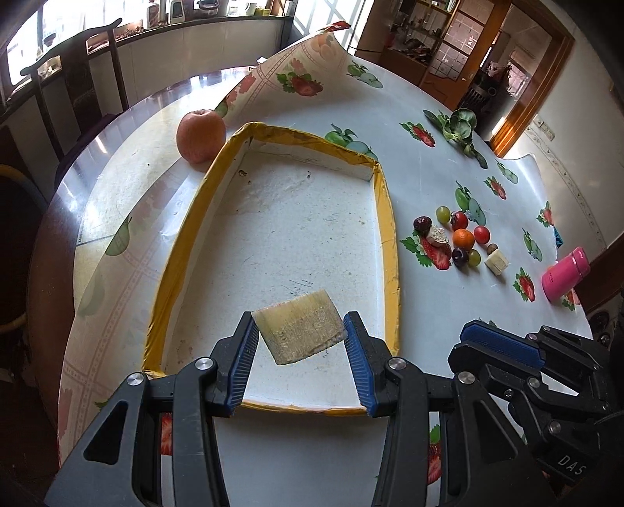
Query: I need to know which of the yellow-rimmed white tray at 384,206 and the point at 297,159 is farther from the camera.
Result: point at 297,159
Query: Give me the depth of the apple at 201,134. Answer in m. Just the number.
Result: 0.246
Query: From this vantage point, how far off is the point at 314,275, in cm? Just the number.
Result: 23.2
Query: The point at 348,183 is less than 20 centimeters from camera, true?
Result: No.
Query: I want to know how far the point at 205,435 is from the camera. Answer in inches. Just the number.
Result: 1.8
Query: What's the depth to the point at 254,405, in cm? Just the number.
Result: 13.0
